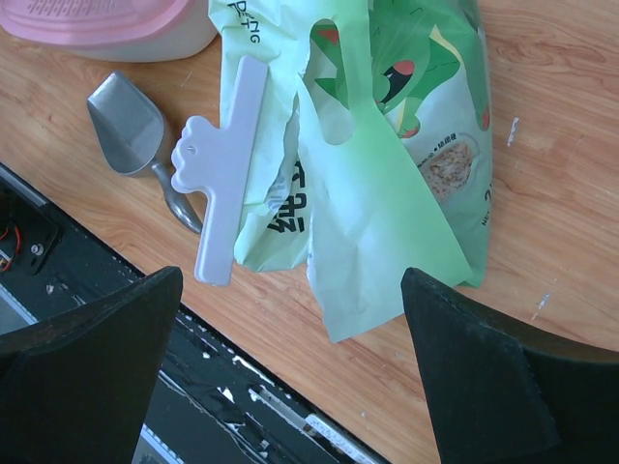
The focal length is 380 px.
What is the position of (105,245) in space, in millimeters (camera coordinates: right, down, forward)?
(-234, 18, 435)

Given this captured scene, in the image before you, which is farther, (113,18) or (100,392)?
(113,18)

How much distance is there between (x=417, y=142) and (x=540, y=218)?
0.15m

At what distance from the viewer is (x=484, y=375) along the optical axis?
0.280 feet

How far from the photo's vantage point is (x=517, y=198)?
31.1 cm

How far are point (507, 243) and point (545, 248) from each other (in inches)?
1.12

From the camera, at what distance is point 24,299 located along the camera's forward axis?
0.45 metres

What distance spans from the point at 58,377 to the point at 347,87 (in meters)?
0.21

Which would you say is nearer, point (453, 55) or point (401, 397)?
point (453, 55)

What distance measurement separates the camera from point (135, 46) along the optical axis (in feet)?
1.23

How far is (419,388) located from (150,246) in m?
0.31

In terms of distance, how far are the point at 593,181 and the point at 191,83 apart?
405 mm

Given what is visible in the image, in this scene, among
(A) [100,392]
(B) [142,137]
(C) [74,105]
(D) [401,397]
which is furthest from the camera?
(C) [74,105]

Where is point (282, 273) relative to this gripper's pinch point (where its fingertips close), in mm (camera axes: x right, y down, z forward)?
(-17, 22, 214)

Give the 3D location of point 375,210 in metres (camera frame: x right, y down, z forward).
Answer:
(0.039, -0.011, 0.214)

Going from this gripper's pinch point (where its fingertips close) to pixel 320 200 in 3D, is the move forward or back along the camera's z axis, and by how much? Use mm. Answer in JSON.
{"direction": "forward", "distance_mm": 81}

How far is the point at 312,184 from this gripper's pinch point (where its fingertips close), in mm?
96

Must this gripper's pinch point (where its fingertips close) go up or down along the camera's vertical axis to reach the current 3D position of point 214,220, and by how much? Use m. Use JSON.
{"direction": "up", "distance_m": 0.025}

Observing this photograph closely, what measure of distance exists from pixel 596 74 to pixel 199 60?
388 millimetres

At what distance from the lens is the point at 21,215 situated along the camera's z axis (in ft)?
1.53

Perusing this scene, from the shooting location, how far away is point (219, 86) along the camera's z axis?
0.42 metres

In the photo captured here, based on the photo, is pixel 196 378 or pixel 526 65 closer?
pixel 526 65

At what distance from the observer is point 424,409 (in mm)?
310

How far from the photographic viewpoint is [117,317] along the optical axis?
0.328 feet

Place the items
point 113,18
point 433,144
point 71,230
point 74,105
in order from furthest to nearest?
1. point 74,105
2. point 71,230
3. point 113,18
4. point 433,144

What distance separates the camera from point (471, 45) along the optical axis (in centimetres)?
24.2

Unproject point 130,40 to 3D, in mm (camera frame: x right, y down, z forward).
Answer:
(-168, -181, 355)
